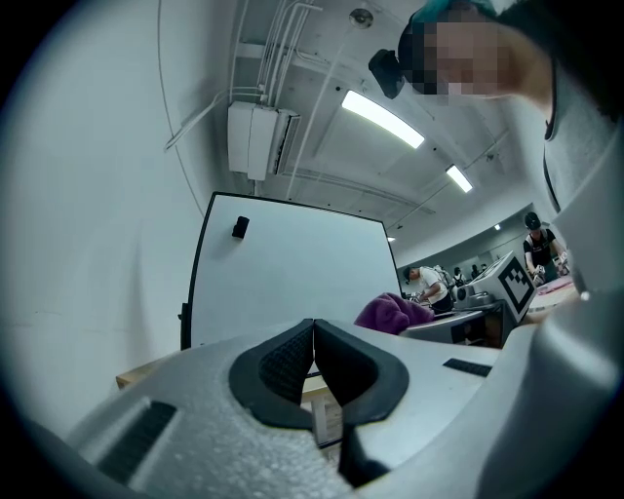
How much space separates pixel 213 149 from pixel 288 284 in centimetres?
200.5

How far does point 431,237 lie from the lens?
4.136 meters

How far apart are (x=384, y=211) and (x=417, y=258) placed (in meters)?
2.220

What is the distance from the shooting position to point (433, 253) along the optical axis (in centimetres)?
405.2

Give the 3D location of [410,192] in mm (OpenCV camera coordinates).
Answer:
(2528, -1407, 3251)

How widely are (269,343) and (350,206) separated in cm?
418.1

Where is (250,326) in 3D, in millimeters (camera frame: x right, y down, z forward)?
(-250, 317, 520)

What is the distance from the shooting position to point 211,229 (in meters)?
0.603

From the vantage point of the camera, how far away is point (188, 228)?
45.09 inches

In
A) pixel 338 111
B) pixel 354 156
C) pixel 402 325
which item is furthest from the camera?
pixel 354 156

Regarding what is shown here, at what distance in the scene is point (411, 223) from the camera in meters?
4.590

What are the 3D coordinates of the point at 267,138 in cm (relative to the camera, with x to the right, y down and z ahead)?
(-51.6, -124.3, 142.5)

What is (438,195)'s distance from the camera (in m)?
3.228

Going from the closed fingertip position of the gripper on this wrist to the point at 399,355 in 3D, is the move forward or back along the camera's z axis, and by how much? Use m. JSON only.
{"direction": "back", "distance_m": 0.060}

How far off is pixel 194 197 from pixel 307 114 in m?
1.810

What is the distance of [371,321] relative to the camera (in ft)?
0.516

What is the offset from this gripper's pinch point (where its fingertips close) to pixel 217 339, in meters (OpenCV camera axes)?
(-0.370, 0.302, 0.340)

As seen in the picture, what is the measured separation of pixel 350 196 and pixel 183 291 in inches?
143.42

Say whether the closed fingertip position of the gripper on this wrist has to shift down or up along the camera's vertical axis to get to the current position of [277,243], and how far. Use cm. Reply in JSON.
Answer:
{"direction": "up", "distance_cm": 7.2}

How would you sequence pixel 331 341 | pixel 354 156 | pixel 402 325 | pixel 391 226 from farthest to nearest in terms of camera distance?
pixel 391 226
pixel 354 156
pixel 402 325
pixel 331 341

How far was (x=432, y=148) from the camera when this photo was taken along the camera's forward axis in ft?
6.635

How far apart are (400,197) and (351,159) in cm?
184.5

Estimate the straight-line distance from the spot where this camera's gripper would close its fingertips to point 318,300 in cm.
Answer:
59.7

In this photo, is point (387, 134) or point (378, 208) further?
point (378, 208)

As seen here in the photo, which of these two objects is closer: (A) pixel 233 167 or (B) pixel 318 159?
(A) pixel 233 167

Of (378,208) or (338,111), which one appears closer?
(338,111)

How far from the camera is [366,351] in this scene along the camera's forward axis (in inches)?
2.25
